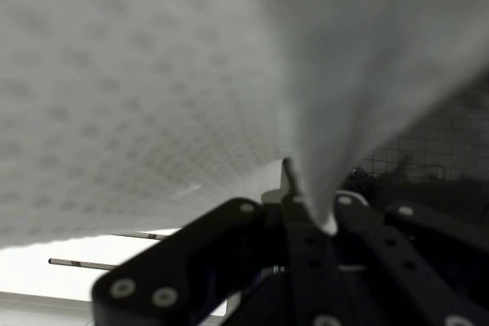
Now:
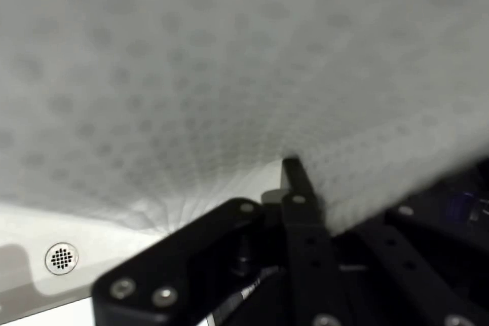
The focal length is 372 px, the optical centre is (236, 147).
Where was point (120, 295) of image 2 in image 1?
on the gripper
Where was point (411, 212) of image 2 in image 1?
on the gripper
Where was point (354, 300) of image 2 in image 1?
on the gripper
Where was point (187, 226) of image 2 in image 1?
on the gripper
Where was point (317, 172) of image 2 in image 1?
moved
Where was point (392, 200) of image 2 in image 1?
moved
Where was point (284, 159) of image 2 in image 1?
moved
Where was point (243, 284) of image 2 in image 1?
on the gripper
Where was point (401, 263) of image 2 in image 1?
on the gripper
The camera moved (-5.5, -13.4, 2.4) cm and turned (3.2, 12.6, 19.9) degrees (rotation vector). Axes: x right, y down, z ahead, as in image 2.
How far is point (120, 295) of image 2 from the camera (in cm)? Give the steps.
Same point in image 1: it moves with the camera, so can't triangulate
Depth ≈ 8.3 cm
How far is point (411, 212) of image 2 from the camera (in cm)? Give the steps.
Same point in image 1: it moves with the camera, so can't triangulate
Depth ≈ 11.9 cm
